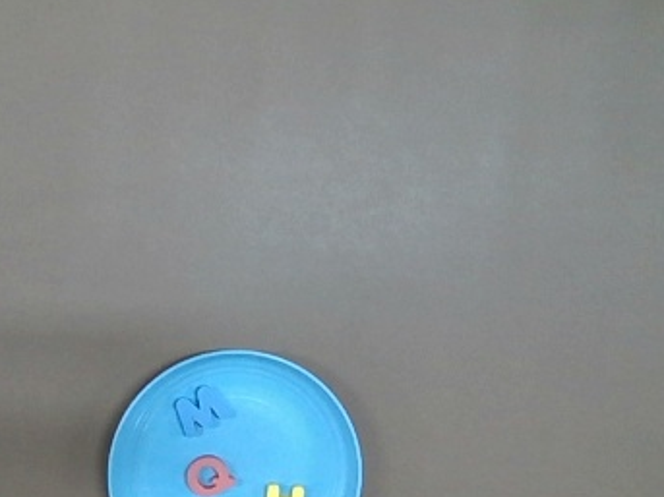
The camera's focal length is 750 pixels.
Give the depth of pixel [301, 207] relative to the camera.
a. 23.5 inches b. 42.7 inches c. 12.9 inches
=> a
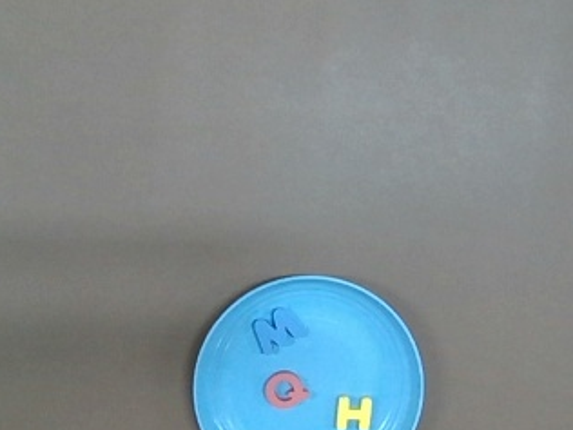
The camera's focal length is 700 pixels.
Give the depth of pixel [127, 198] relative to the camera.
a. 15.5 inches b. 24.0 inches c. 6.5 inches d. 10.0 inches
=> b
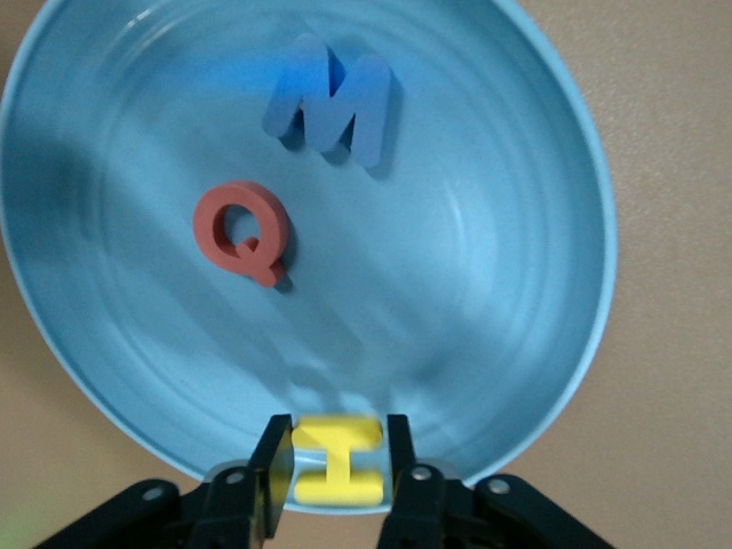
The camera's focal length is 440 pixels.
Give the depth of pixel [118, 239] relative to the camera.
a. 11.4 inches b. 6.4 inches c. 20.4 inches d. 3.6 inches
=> b
